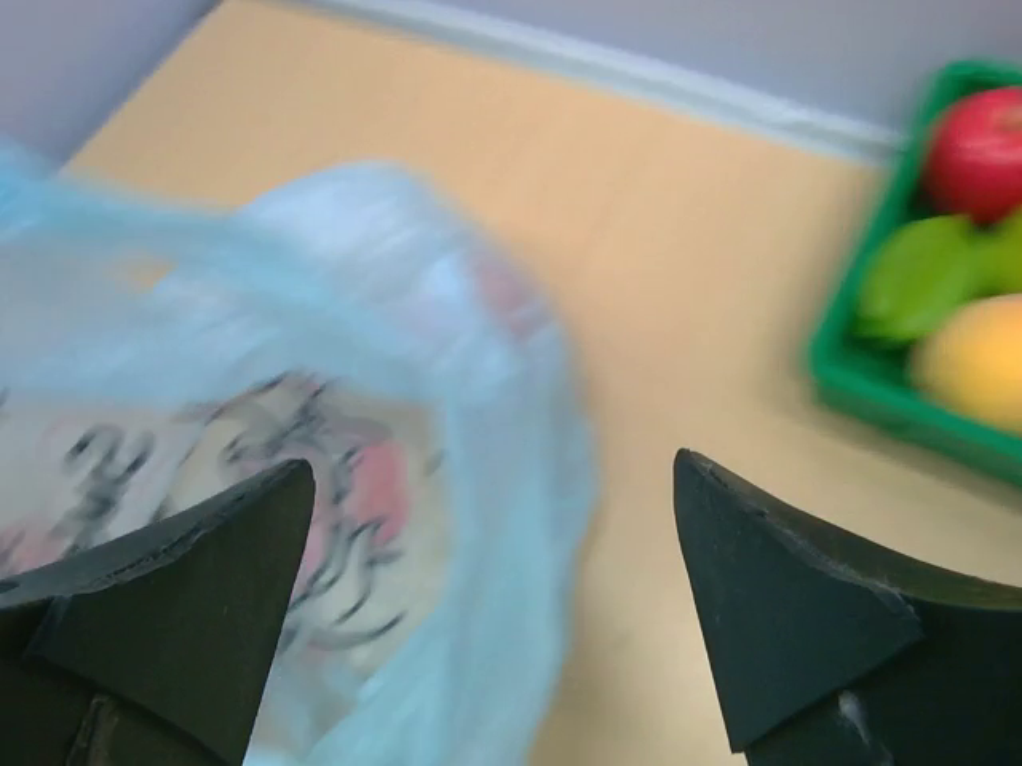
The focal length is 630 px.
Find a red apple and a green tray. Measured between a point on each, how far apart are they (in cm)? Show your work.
Red apple: pixel (974, 163), depth ≈ 35.8 cm
Green tray: pixel (859, 379), depth ≈ 31.9 cm
Gap across the image ≈ 15.3 cm
Depth gap = 35.8 - 31.9 = 3.9 cm
Straight-line distance = √(gap across the image² + depth gap²) = √(15.3² + 3.9²) = 15.8 cm
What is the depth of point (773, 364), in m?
0.39
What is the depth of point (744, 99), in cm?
48.2
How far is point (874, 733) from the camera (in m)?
0.07
